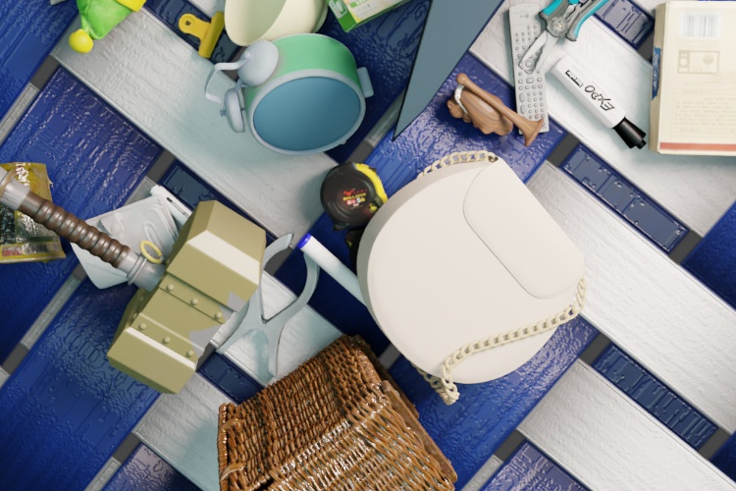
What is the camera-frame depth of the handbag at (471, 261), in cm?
91.9
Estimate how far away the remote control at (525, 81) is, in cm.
94.9
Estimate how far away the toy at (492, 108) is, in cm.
94.1
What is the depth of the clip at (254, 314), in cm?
100.0
